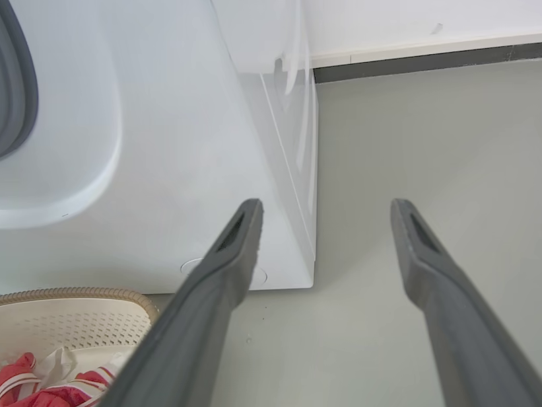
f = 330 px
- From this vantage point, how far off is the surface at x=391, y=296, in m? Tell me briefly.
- The surface at x=391, y=296 sits 0.466m from the camera.
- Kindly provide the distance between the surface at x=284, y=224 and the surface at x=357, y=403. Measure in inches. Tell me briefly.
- Taking depth into account, the surface at x=284, y=224 and the surface at x=357, y=403 are 9.9in apart.
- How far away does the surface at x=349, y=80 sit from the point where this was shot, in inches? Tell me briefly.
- The depth of the surface at x=349, y=80 is 33.1in.
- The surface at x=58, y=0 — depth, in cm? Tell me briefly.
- From the lens, the surface at x=58, y=0 is about 20.9cm away.
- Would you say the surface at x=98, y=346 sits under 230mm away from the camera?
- no
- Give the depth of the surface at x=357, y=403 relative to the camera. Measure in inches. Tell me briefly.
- The estimated depth of the surface at x=357, y=403 from the camera is 15.7in.
